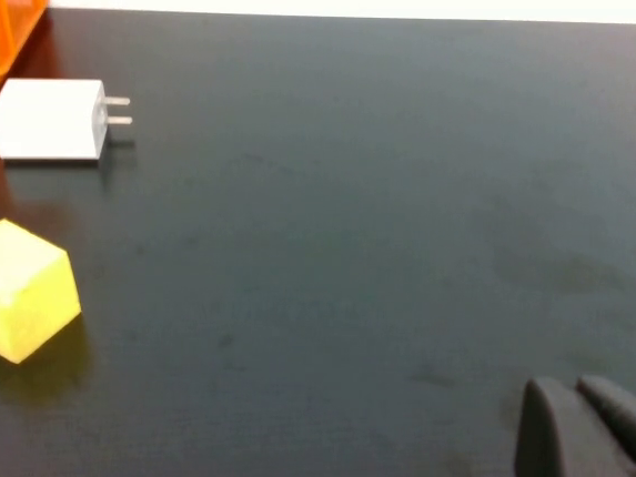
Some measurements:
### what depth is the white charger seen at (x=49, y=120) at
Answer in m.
About 0.367 meters

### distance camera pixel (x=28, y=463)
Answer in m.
About 0.242 meters

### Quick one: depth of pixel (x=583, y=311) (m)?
About 0.325 meters

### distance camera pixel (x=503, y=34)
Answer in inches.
About 21.9 inches

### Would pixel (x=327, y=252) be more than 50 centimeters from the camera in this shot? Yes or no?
No

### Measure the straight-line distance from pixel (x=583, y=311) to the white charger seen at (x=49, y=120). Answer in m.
About 0.293 meters

